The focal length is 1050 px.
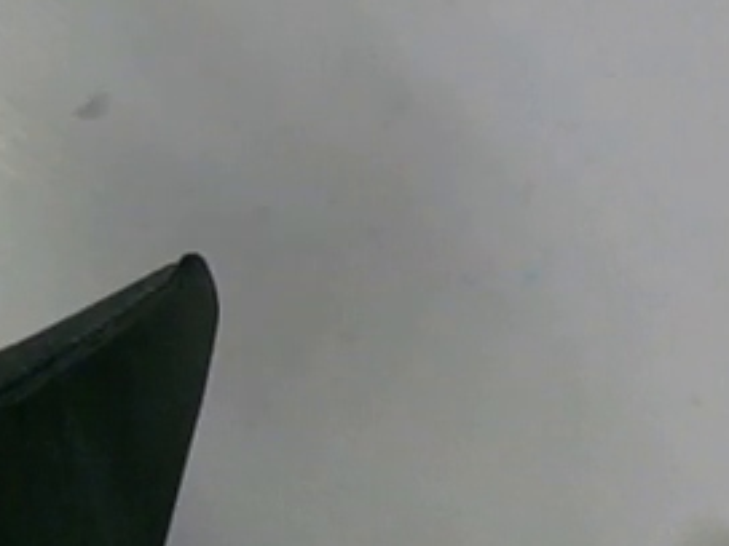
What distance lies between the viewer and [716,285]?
45.8 centimetres

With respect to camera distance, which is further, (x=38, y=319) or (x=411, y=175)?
(x=411, y=175)

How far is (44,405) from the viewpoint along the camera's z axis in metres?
0.107

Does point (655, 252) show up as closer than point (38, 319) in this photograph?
No

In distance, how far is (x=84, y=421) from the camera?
11.6cm

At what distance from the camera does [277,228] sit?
0.373 metres

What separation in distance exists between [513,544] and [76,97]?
23.0 centimetres

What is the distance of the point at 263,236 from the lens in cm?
37.2

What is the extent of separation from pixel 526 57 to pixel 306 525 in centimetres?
19.6

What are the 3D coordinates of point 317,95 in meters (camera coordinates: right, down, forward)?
(-0.016, -0.064, 0.378)

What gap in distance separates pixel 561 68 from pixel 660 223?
0.270 ft

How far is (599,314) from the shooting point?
430 mm

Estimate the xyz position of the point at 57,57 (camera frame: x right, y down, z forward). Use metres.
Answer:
(-0.095, -0.068, 0.342)

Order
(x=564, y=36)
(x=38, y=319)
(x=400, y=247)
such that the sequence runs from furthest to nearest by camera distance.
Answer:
1. (x=564, y=36)
2. (x=400, y=247)
3. (x=38, y=319)

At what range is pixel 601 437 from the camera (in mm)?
431

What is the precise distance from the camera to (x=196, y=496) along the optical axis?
1.192 ft

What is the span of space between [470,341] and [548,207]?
64 millimetres

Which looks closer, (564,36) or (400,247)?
(400,247)

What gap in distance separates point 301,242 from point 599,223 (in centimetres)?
13.0

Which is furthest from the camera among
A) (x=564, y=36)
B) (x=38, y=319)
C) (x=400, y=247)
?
(x=564, y=36)

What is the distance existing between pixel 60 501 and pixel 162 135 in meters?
0.257

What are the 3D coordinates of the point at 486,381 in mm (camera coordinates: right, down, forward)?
(48, 41, 408)

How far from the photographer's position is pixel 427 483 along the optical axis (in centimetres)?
39.8
